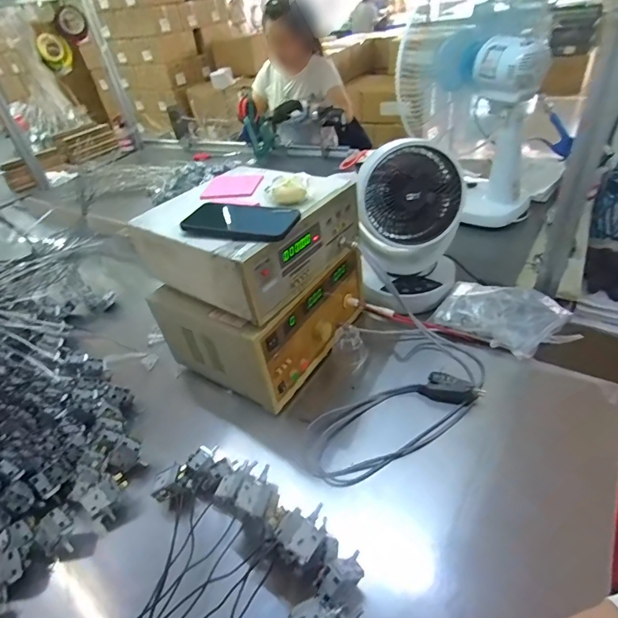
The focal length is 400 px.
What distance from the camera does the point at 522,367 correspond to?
2.305 ft

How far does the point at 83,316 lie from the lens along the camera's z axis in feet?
3.158

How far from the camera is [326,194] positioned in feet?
2.026

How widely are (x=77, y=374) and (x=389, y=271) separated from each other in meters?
0.640

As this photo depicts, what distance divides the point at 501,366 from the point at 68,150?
223.8cm

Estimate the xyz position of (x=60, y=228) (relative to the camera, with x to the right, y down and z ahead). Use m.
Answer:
(-0.862, -0.281, 1.399)

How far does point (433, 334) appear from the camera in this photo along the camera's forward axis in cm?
75.2

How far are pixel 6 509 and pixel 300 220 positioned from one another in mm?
574

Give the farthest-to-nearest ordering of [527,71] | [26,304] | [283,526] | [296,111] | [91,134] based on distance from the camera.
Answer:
[91,134], [296,111], [26,304], [527,71], [283,526]

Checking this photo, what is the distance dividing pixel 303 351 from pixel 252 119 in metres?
1.215

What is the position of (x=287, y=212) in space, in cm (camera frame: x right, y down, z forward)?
(-3.0, -13.3, 55.6)

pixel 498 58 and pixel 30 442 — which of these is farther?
pixel 498 58

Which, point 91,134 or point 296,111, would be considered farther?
point 91,134

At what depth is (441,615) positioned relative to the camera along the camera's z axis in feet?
2.171

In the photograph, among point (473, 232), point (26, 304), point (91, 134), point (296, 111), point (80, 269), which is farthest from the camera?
point (91, 134)

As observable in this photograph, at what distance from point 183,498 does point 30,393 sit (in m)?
0.365

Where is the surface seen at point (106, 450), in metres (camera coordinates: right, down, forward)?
(-0.311, 0.217, 0.618)

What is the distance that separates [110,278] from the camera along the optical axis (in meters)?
1.234

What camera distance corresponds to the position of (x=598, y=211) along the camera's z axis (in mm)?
1128

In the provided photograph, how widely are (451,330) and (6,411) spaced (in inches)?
30.96

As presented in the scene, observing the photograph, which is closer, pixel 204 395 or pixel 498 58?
pixel 204 395

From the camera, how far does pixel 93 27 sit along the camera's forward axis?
1750 mm

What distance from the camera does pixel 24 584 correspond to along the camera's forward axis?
52.0 centimetres
